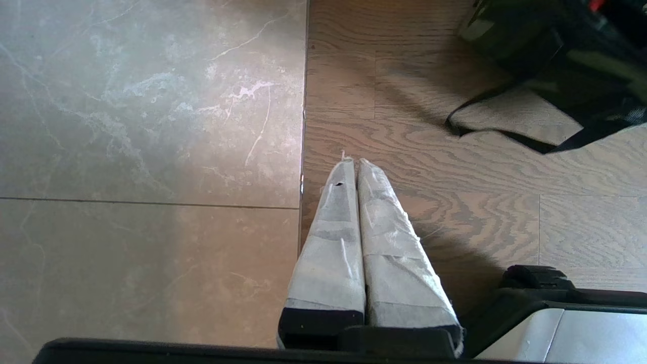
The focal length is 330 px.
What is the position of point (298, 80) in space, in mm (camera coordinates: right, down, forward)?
(-47, -200, 617)

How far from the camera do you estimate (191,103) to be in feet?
2.007

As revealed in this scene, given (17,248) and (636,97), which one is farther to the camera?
(17,248)

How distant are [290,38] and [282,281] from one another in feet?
1.491

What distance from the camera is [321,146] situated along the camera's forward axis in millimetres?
611

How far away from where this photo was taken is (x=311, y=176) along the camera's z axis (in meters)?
0.607

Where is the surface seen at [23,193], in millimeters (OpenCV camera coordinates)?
(-577, 16, 620)

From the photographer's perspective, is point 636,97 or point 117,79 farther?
point 117,79

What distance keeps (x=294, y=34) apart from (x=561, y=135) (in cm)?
53.7

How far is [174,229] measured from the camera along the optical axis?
1.956 feet

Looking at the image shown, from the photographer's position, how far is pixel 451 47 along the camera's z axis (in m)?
0.615

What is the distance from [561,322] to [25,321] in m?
0.881

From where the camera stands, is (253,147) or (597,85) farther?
(253,147)

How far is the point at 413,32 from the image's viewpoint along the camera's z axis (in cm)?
61.7

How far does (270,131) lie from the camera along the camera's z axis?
61.0 cm

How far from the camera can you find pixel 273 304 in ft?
1.913

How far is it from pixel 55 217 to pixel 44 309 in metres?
0.174

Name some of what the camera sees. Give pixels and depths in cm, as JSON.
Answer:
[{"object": "bag", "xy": [556, 45], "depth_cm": 45.3}]
